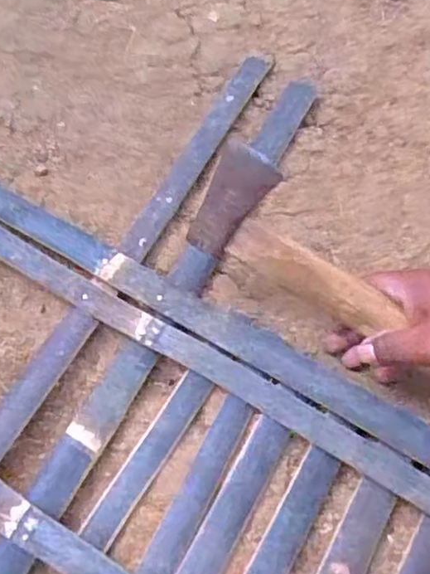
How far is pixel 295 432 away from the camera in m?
0.464

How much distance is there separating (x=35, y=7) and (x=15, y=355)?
406mm

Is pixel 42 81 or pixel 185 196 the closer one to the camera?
pixel 185 196

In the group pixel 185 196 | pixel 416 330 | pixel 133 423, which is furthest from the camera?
pixel 185 196

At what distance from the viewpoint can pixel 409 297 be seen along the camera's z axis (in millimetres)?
435

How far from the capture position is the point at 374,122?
1.932 ft

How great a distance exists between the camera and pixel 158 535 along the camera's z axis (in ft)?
1.482

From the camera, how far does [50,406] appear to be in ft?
1.638

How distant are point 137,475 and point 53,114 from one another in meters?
0.356

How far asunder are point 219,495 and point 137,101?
1.248ft

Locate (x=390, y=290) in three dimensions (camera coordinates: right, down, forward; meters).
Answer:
(0.124, 0.002, 0.442)

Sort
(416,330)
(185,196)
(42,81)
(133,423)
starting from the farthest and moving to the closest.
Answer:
1. (42,81)
2. (185,196)
3. (133,423)
4. (416,330)

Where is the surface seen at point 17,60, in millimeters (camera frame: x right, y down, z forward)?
(-212, -242, 643)

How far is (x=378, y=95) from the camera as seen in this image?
0.602 meters

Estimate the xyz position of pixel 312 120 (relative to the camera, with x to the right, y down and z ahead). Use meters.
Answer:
(0.095, -0.162, 0.591)

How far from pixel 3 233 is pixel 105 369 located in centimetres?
14.8

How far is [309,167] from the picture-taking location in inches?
22.44

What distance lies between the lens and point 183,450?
1.550ft

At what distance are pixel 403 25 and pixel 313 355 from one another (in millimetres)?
383

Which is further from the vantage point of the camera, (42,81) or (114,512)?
(42,81)

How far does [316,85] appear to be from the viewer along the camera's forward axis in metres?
0.609

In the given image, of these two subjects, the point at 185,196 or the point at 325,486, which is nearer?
the point at 325,486

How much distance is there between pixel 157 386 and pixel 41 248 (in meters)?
0.150
